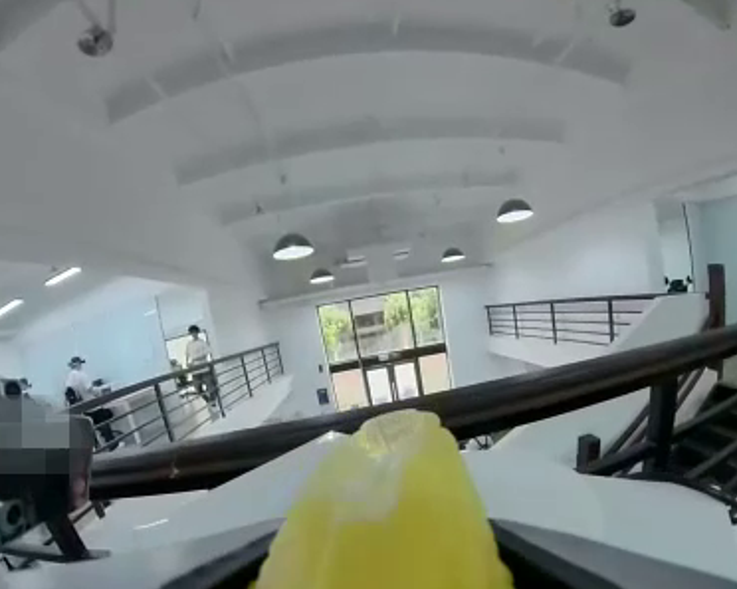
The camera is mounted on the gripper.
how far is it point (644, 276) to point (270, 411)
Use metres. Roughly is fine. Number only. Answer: 6.08
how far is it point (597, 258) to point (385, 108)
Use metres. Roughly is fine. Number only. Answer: 3.69
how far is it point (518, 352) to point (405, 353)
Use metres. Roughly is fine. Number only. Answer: 2.74
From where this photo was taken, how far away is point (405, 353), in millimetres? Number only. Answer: 7327
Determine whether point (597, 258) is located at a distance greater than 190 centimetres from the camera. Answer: yes
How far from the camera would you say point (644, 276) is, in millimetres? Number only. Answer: 3116
